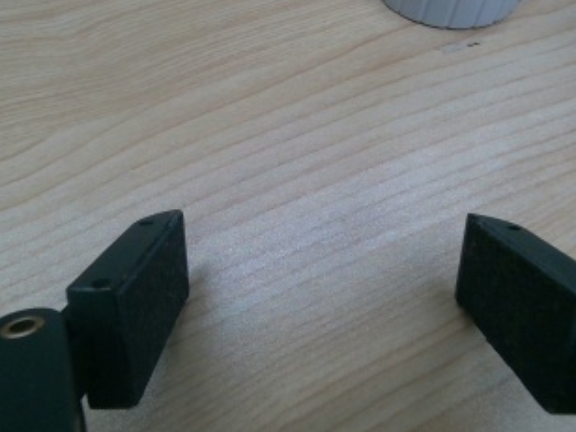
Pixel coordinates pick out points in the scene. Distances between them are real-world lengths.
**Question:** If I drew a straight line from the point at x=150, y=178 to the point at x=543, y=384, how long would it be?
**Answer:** roughly 0.109 m

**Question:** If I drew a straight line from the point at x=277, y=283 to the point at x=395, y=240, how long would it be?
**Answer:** roughly 0.036 m

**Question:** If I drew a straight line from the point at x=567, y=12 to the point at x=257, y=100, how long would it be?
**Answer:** roughly 0.135 m

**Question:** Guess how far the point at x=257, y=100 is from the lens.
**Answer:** roughly 0.140 m

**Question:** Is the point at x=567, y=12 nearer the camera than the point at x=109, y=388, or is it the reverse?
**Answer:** the point at x=109, y=388

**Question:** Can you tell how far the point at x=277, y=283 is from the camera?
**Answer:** roughly 0.110 m

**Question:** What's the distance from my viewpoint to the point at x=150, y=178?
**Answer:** roughly 0.124 m

